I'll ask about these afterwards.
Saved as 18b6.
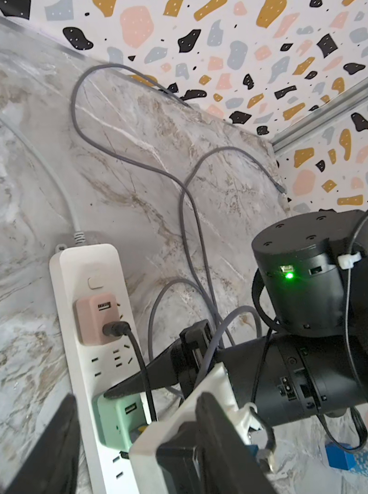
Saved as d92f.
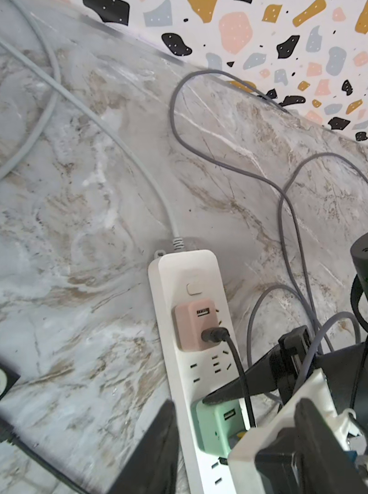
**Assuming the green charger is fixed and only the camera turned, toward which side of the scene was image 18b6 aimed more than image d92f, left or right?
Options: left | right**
right

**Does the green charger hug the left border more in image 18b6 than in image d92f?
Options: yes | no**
yes

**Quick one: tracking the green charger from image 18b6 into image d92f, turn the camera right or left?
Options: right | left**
right

